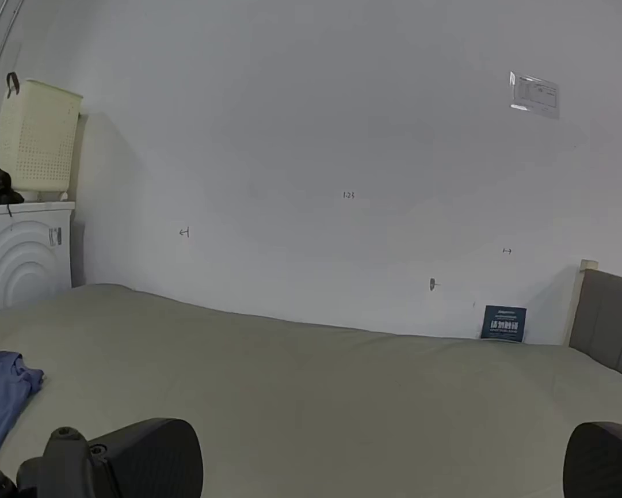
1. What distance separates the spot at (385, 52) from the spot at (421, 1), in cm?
29.6 cm
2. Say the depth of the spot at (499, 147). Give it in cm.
101.4 cm
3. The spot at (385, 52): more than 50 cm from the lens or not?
yes
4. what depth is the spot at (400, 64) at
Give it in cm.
106.0 cm
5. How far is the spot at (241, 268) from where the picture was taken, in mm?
1231 mm
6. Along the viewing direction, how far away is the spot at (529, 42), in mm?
938 mm
